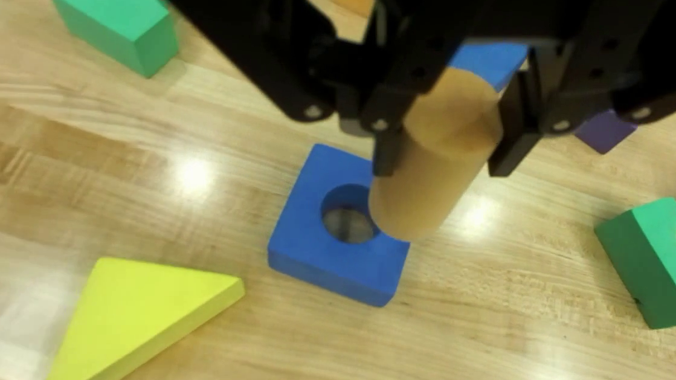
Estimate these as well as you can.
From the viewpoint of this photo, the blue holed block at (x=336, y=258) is 24.2 centimetres away.
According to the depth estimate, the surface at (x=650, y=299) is 27.6 centimetres from the camera.
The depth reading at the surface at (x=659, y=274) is 26.7 centimetres.
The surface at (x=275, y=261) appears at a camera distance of 25.3 centimetres.
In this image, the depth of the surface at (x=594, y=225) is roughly 30.8 centimetres.
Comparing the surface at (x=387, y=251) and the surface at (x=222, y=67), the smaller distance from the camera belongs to the surface at (x=387, y=251).
